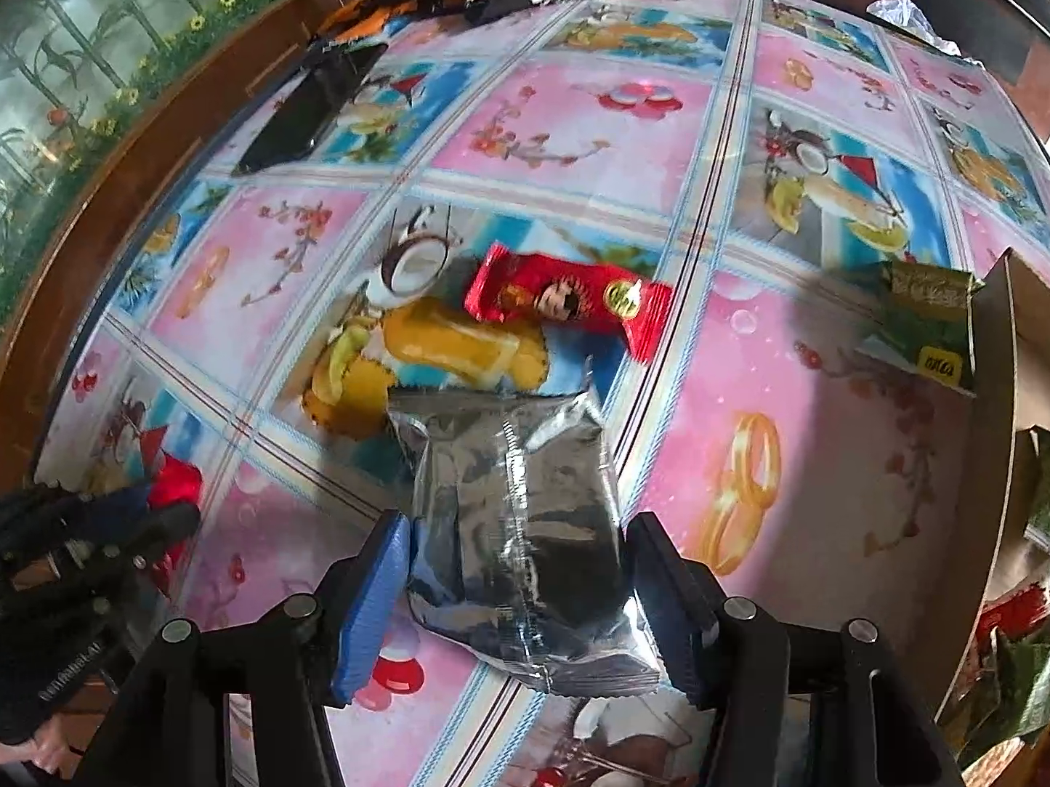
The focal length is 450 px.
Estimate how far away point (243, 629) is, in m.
0.068
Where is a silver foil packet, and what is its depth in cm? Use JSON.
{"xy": [517, 567], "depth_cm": 10.2}
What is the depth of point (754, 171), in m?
0.170
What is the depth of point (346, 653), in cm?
6.6
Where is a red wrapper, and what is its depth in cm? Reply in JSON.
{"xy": [602, 299], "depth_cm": 14.0}
